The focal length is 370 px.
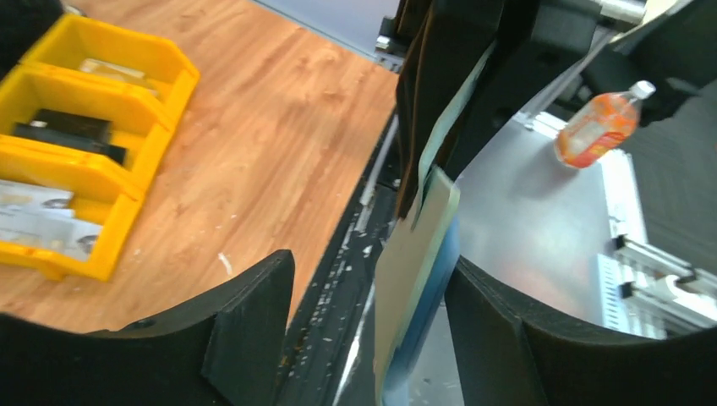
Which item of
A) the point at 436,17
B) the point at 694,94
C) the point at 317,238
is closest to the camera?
the point at 436,17

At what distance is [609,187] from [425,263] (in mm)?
880

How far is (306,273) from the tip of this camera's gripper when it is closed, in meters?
0.371

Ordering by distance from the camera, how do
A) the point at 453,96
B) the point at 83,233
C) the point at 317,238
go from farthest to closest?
the point at 317,238
the point at 83,233
the point at 453,96

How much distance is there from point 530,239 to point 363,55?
1.728 feet

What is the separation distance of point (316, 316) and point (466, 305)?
1.337 feet

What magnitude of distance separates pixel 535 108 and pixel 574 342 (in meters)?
0.913

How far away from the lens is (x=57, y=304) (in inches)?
15.64

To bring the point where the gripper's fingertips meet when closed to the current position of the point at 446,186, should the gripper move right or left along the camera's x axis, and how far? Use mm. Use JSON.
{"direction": "right", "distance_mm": 29}

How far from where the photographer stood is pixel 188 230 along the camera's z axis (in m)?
0.484

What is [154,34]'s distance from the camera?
0.648m

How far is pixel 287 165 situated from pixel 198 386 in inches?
21.29

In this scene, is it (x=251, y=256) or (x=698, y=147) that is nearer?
(x=251, y=256)

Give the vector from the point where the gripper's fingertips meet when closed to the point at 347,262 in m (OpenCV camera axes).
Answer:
(-0.024, 0.062, 0.382)

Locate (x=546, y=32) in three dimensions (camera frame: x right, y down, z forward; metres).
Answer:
(0.057, -0.054, 0.113)

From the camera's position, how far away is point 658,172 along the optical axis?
8.076ft

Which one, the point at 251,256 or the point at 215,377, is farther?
the point at 251,256

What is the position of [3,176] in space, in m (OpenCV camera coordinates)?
(-0.424, -0.036, 0.424)

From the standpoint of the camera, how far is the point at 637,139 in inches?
102.70

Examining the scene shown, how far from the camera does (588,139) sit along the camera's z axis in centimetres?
74.6

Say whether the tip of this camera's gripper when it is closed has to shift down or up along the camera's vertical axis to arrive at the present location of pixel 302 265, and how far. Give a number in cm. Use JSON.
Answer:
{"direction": "down", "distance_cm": 6.3}

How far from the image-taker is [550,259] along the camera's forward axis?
0.654 meters

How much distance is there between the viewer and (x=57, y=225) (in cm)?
41.2

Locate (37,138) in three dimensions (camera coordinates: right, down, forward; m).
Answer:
(-0.404, -0.084, 0.445)

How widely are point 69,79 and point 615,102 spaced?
896 millimetres

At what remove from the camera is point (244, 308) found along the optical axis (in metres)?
0.088

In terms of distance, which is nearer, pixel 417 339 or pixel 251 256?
pixel 417 339
